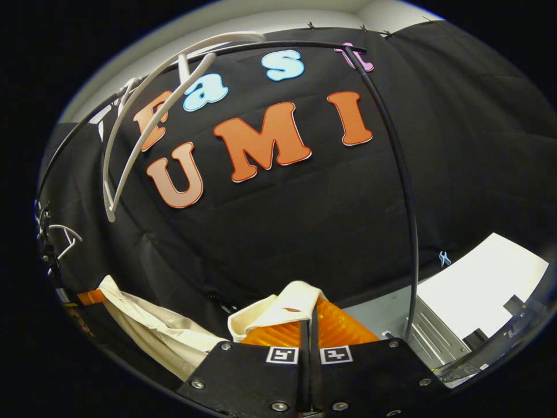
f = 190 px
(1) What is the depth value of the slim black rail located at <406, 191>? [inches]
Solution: Depth: 12.5 in.
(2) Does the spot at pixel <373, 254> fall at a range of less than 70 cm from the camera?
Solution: No.
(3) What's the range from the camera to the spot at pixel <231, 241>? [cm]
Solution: That's 96.3 cm.
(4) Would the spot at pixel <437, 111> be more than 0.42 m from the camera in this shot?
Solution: Yes.
